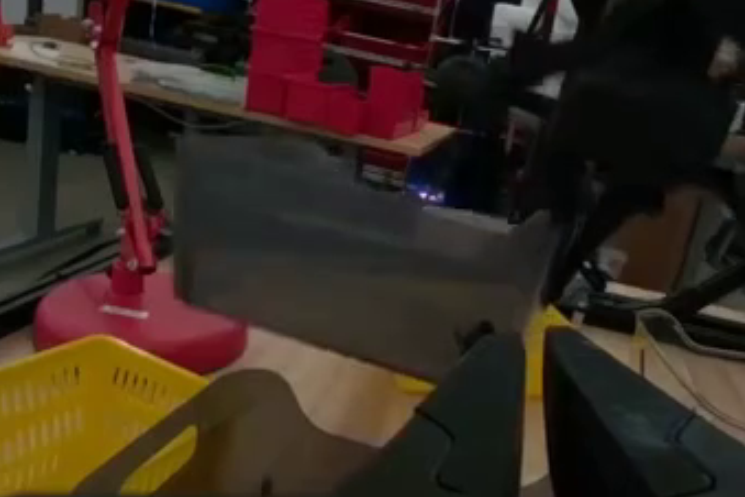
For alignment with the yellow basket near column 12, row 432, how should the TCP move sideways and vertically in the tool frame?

left: 26 centimetres / down: 17 centimetres

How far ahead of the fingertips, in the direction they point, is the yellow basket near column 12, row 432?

22 centimetres

